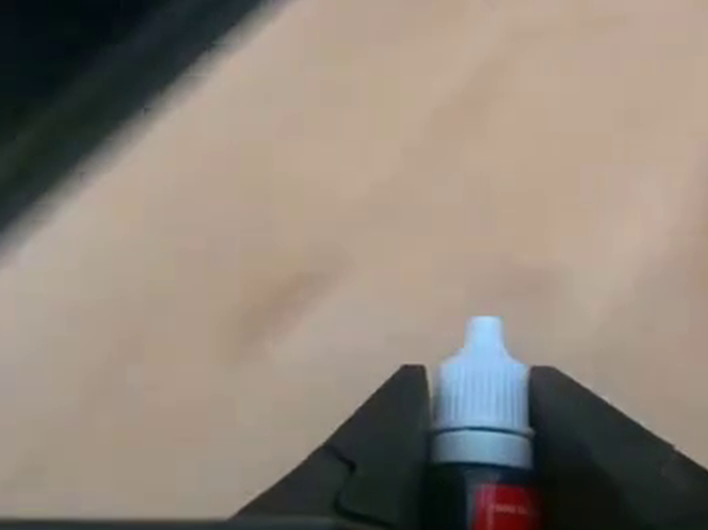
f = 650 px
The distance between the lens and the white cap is 9cm.
